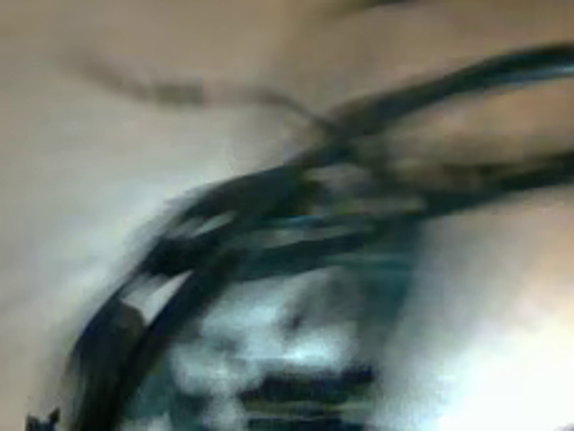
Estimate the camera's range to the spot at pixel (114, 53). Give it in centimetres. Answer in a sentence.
The depth of the spot at pixel (114, 53) is 38.8 cm.
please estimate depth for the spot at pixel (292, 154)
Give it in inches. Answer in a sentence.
In camera coordinates, the spot at pixel (292, 154) has a depth of 18.6 in.
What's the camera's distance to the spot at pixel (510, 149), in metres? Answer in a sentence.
In camera coordinates, the spot at pixel (510, 149) has a depth of 0.621 m.
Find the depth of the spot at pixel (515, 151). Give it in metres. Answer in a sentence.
Seen from the camera, the spot at pixel (515, 151) lies at a depth of 0.624 m.
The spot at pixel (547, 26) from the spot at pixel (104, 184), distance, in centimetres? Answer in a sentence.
The spot at pixel (104, 184) lies at a distance from the spot at pixel (547, 26) of about 40.2 cm.
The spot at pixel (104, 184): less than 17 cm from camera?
No.
